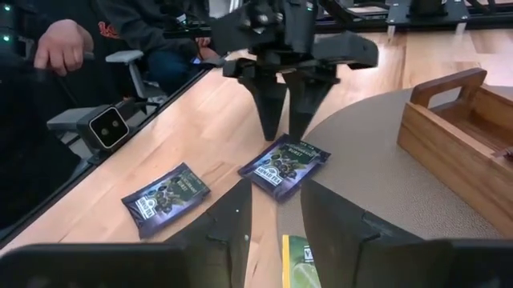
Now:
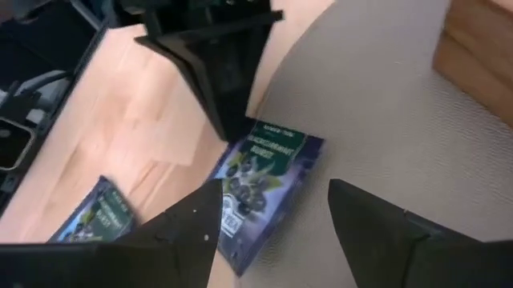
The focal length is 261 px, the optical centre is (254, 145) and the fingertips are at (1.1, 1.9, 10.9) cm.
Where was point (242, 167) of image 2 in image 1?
[282, 156]
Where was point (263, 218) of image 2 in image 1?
[293, 180]
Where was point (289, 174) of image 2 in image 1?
[310, 164]
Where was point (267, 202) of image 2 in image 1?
[296, 174]
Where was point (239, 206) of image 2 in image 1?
[280, 173]
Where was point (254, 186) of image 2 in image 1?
[290, 166]
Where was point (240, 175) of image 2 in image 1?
[281, 160]
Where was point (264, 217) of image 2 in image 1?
[294, 180]
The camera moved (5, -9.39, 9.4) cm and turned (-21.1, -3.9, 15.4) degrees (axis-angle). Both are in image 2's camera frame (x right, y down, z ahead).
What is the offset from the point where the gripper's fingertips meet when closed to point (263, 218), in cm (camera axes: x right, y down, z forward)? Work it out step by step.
Match in image 1: (293, 180)
Lens distortion: small
With the camera's turn undone = (293, 180) rotated by (21.1, 3.9, -15.4) degrees = (308, 69)
Disparity in y = 69 − 218 = -149 px
Pixels from centre = 69 − 145 = -76 px
Depth = (focal length × move down − pixels from centre × move ahead) ÷ disparity = (261 × (-9.39) − (-76) × 9.4) ÷ (-149) = (-2450.79 − (-714.4)) ÷ (-149) = -1736.39 ÷ (-149) = 11.7 cm
Right of the camera = (x − centre x) × depth ÷ focal length = (263 − 254) × 11.7 ÷ 261 = 0.4 cm
Down from the camera = (y − centre y) × depth ÷ focal length = (218 − 145) × 11.7 ÷ 261 = 3.3 cm
Offset = (right, down, depth) − fingertips = (0.4, 3.3, 11.7) − (1.1, 1.9, 10.9) = (-0.7, 1.4, 0.8) cm
Between the fingers? maybe
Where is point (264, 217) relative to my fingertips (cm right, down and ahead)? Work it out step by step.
Match in image 1: (294, 180)
Lens distortion: small
With the camera's turn undone = (294, 180) rotated by (21.1, 3.9, -15.4) degrees = (309, 68)
Disparity in y = 68 − 217 = -149 px
Pixels from centre = 68 − 145 = -77 px
Depth = (focal length × move down − pixels from centre × move ahead) ÷ disparity = (261 × (-9.39) − (-77) × 9.4) ÷ (-149) = (-2450.79 − (-723.8)) ÷ (-149) = -1726.99 ÷ (-149) = 11.6 cm
Right of the camera = (x − centre x) × depth ÷ focal length = (264 − 254) × 11.6 ÷ 261 = 0.4 cm
Down from the camera = (y − centre y) × depth ÷ focal length = (217 − 145) × 11.6 ÷ 261 = 3.2 cm
Offset = (right, down, depth) − fingertips = (0.4, 3.2, 11.6) − (1.1, 1.9, 10.9) = (-0.7, 1.3, 0.7) cm
Between the fingers? maybe
